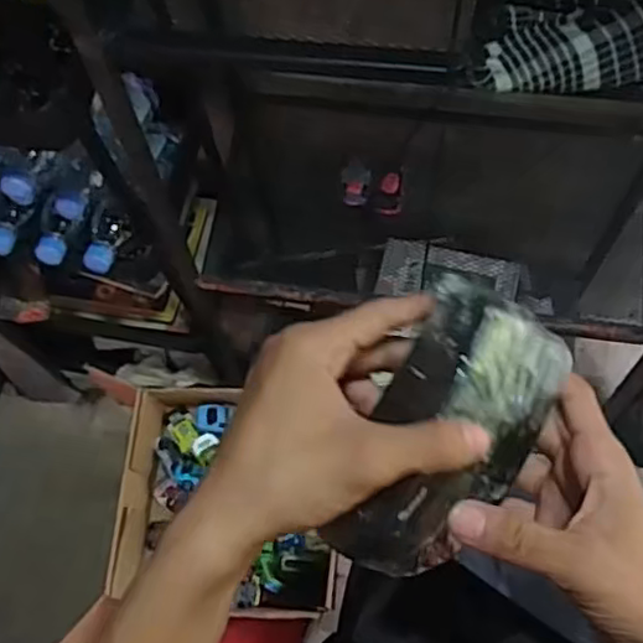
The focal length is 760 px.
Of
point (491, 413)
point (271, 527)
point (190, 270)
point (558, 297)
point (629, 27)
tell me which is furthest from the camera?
point (558, 297)

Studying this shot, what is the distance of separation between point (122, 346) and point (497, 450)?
123.4 cm

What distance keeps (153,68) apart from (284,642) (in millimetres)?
756

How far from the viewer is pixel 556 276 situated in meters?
1.56

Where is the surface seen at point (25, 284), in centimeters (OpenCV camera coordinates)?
(-45.7, -5.8, 119.7)

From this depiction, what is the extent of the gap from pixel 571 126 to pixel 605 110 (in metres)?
0.05

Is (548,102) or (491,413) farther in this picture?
(548,102)

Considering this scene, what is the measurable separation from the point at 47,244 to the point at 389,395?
2.301 feet

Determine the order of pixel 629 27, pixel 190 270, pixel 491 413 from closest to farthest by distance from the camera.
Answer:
pixel 491 413 < pixel 629 27 < pixel 190 270

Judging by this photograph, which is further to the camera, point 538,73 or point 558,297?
point 558,297

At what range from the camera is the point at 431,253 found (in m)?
1.27

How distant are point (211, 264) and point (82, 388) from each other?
37.8cm

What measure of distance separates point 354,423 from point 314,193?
41.73 inches

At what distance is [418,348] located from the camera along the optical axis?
1.097 ft

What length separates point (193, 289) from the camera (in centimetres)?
93.6

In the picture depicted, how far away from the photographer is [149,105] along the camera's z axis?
3.315ft

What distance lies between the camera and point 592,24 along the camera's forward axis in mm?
523

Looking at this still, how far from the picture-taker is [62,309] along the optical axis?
1233 millimetres

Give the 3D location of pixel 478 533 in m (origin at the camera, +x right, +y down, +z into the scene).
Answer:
(0.066, 0.088, 0.313)

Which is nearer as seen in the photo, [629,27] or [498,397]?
[498,397]

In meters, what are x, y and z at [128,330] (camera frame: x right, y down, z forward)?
(-0.315, 0.014, 1.260)

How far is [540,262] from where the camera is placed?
61.91 inches

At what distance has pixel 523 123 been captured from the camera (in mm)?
987
